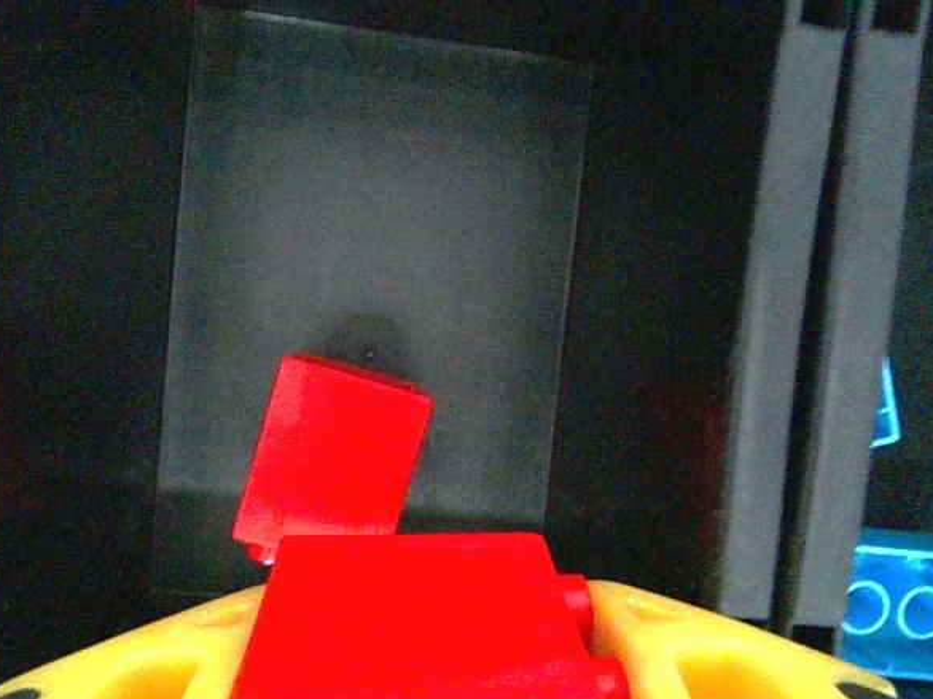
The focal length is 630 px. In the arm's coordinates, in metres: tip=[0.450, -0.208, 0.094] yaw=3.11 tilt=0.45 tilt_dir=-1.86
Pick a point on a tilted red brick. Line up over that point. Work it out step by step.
Tilted red brick: at (333, 448)
Spot straight below the gripper: (432, 620)
Error right in the image ≈ -0.015 m
Error up in the image ≈ 0.022 m
Image right, in the arm's axes = (cos(yaw), sin(yaw)) = (cos(3.11), sin(3.11)) = (-1.000, 0.032)
Image up, in the arm's axes = (-sin(yaw), cos(yaw)) = (-0.032, -1.000)
Move = error right × image right + error up × image up = -0.015 × (-1.000, 0.032) + 0.022 × (-0.032, -1.000) = (0.014, -0.022) m
Goal = tip + move = (0.450, -0.208) + (0.014, -0.022) = (0.464, -0.230) m
Length of the move = √(0.014² + (-0.022)²) = 0.026 m
Lined up to begin with (within 0.02 m)? 0.026 ≥ 0.02, so no
